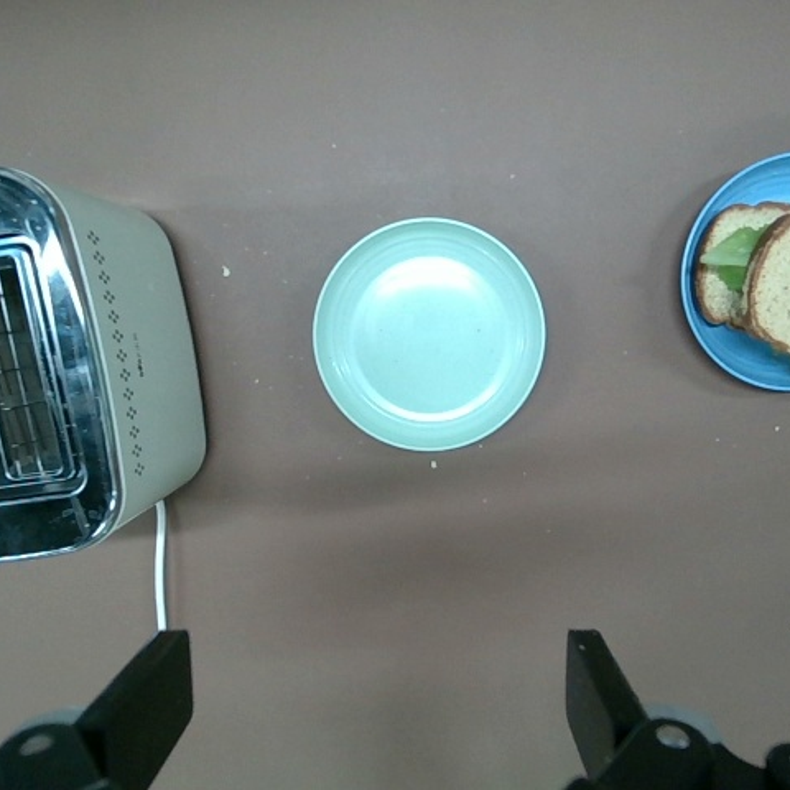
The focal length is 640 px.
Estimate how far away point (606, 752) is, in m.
0.115
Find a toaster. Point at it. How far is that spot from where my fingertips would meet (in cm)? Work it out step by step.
Where the fingertips would meet: at (381, 643), depth ≈ 16.4 cm
Toaster: at (48, 418), depth ≈ 41.0 cm
Ahead = object depth - fingertip depth = 41.0 - 16.4 = 24.6 cm
Right of the fingertips ≈ -23.1 cm
Down from the fingertips ≈ -5.1 cm
Distance = √(ahead² + right² + down²) = √(24.6² + (-23.1)² + (-5.1)²) = 34.1 cm
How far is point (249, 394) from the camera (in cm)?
58.0
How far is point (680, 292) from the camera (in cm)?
56.2
